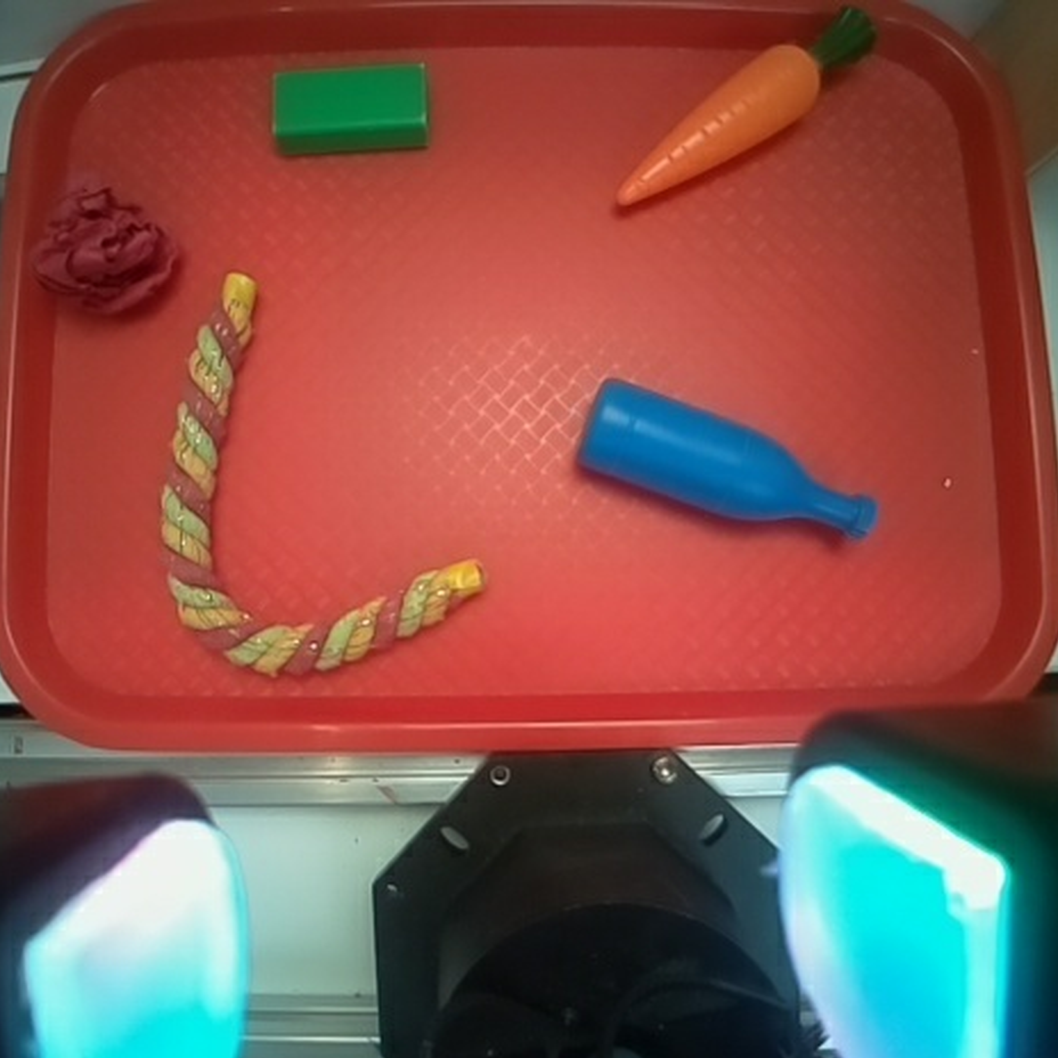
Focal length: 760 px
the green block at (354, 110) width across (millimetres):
33
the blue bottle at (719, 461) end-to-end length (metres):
0.11
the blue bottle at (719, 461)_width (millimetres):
32
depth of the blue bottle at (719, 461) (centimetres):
25
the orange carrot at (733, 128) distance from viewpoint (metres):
0.27
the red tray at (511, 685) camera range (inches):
11
